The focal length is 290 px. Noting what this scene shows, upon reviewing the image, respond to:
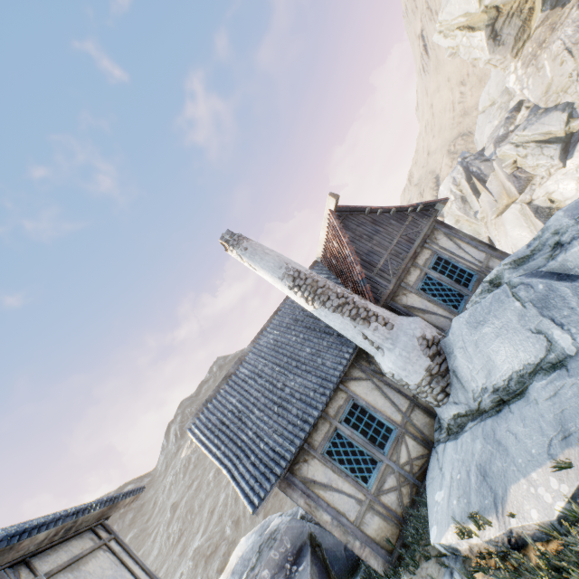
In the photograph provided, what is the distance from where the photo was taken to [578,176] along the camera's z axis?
2222cm

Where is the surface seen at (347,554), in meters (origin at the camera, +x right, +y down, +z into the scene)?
(1.54, 6.97, 7.63)

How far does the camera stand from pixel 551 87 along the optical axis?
23.7 metres

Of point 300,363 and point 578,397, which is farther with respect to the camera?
point 300,363

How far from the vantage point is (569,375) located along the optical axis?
417cm

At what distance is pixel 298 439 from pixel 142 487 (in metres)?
4.65

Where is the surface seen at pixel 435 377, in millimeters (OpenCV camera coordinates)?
(3336, 2014, 6609)

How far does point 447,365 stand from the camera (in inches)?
260

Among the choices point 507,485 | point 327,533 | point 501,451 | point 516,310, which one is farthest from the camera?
point 327,533

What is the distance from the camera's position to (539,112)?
80.6 feet

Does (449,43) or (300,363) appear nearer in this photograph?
(300,363)

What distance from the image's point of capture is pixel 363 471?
6.94 meters

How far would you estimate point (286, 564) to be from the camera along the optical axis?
753 cm

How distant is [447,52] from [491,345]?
132ft

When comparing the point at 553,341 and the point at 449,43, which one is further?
the point at 449,43

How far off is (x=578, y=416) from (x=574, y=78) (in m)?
30.7

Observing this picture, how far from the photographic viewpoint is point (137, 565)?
621 centimetres

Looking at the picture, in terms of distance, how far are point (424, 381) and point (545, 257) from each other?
11.3 ft

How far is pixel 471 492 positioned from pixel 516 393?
1853 millimetres

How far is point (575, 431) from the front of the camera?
3.78m

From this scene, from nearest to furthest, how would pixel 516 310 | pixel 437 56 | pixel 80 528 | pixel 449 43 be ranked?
1. pixel 516 310
2. pixel 80 528
3. pixel 449 43
4. pixel 437 56

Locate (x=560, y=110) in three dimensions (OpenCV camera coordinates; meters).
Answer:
(21.18, -13.96, 22.62)

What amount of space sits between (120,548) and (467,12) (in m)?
41.5
